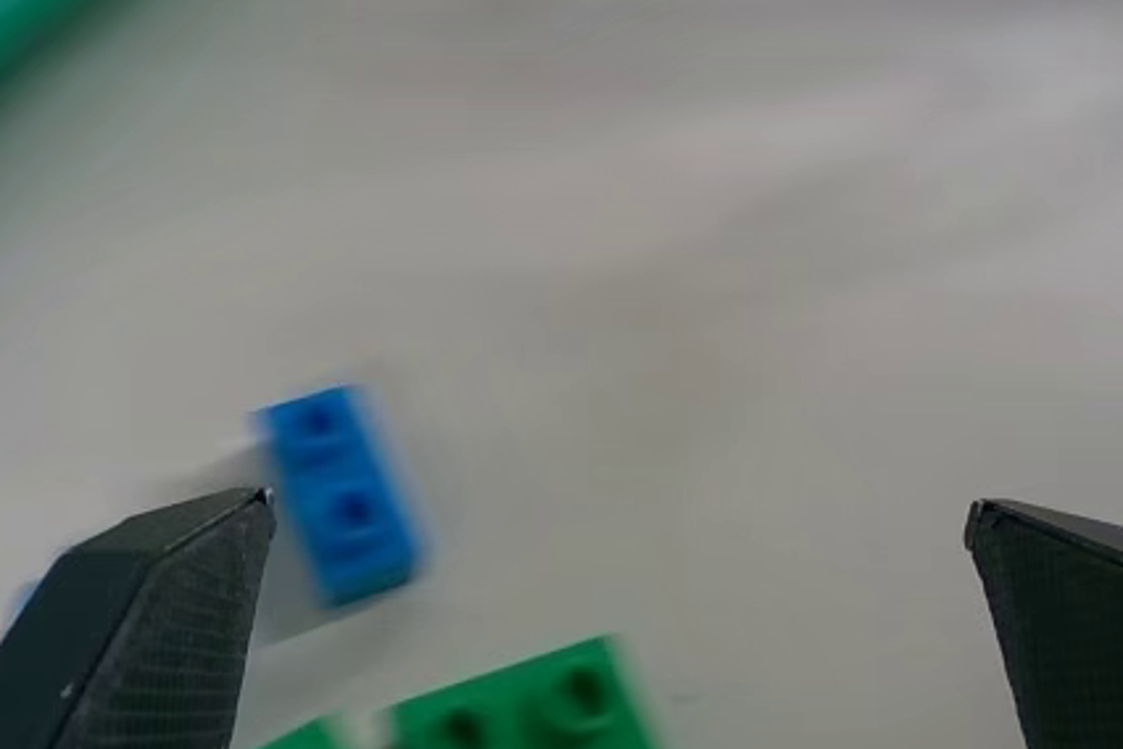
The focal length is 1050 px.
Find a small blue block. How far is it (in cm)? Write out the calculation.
Position in the image: (344, 502)
Edge pixels: (291, 513), (389, 475)
Apparent size = √((389 − 291)² + (513 − 475)²) = 105 px
Physical size ≈ 1.5 cm
Distance from the camera = focal length × physical size / apparent size = 1050 × 1.5 / 105 = 15.0 cm
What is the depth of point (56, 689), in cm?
6.4
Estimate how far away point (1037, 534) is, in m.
0.092
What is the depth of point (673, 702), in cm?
14.0
